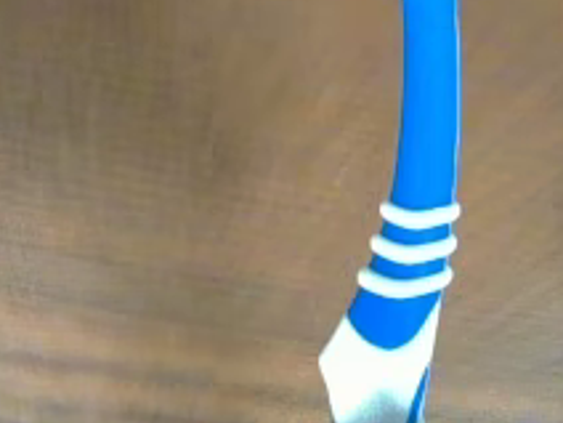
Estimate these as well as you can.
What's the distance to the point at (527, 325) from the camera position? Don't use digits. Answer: Fourteen centimetres
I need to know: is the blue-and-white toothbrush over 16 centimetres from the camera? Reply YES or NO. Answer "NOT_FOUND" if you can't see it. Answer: NO
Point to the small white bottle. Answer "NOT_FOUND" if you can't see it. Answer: NOT_FOUND
